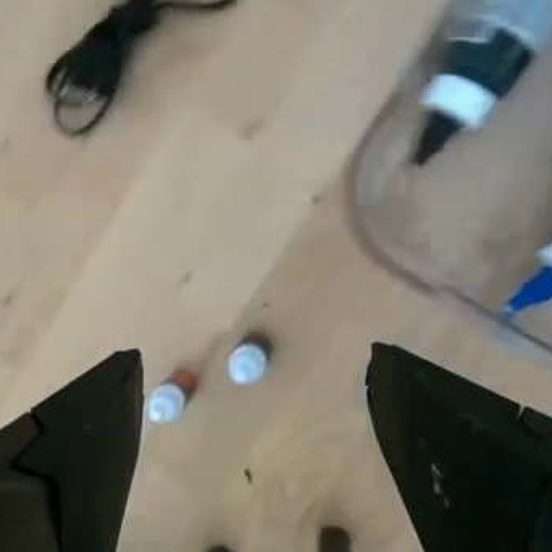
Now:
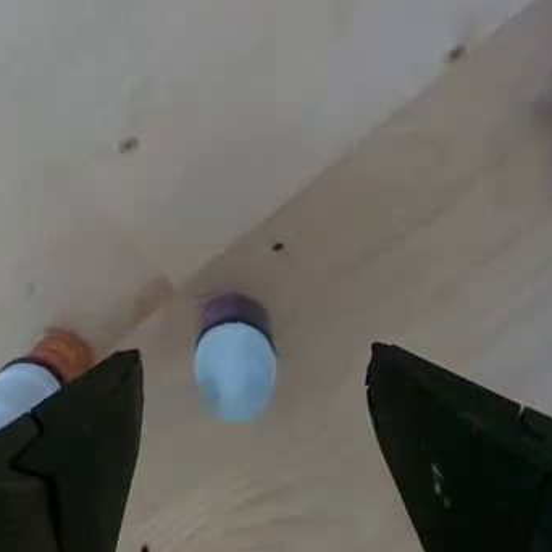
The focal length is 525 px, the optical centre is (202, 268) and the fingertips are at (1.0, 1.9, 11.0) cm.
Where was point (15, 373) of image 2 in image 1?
[163, 389]
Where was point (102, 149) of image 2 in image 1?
[175, 282]
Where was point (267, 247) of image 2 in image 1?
[261, 306]
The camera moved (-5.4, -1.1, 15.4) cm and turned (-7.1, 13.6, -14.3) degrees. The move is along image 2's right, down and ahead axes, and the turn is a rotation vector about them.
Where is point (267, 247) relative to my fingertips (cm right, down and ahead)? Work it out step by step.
Match in image 1: (261, 306)
Lens distortion: small
With the camera's turn undone = (261, 306) rotated by (7.1, -13.6, 14.3) degrees = (134, 239)
Parallax in x = 134 - 267 = -133 px
Pixels from centre = 134 - 202 = -68 px
Depth = (focal length * move right - pixels from centre * move ahead) / parallax = (525 * (-5.4) - (-68) * 15.4) / (-133) = (-2835 - (-1047.2)) / (-133) = -1787.8 / (-133) = 13.4 cm
Right of the camera = (x - centre x) * depth / focal length = (267 - 202) * 13.4 / 525 = 1.7 cm
Down from the camera = (y - centre y) * depth / focal length = (247 - 268) * 13.4 / 525 = -0.5 cm
Offset = (right, down, depth) - fingertips = (1.7, -0.5, 13.4) - (1.0, 1.9, 11.0) = (0.7, -2.4, 2.4) cm
If I closed now, would that point be between the fingertips? no
